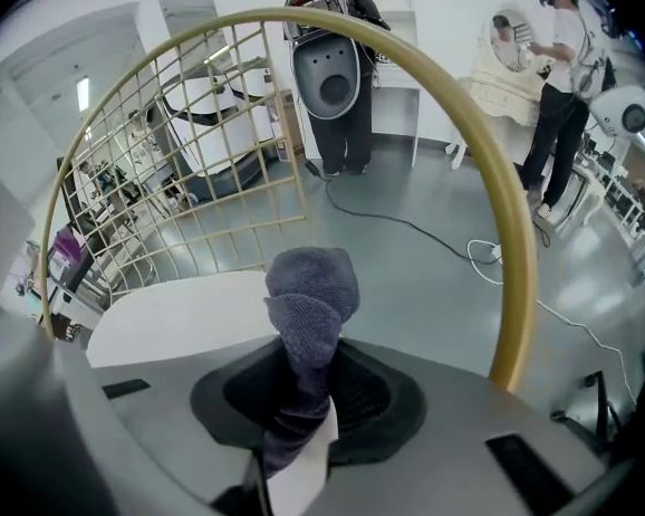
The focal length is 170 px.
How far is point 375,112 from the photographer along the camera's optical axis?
1212 mm

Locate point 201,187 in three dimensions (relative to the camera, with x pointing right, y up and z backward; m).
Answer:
(-1.045, 0.615, -1.192)

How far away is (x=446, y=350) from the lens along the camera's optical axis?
0.459 m

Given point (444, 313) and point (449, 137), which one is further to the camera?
point (449, 137)

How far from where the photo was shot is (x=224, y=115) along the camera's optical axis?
921 millimetres

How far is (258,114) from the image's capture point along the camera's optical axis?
1.212 m

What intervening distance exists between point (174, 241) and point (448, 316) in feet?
5.727

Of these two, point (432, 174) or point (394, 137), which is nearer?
point (432, 174)

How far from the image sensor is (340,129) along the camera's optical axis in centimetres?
91.2

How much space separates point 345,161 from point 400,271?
0.908m

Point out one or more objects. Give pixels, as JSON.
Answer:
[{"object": "nubby cloth", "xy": [310, 293]}]

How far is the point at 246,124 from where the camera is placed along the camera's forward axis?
1.178 meters

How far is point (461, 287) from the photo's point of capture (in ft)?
1.871

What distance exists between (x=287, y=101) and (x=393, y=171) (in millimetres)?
1081

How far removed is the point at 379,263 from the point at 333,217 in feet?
1.222

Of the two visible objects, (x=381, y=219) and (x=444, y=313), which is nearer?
(x=444, y=313)

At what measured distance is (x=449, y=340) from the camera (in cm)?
47.6

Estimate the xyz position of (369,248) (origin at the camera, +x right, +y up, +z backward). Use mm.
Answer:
(213, 42, -747)
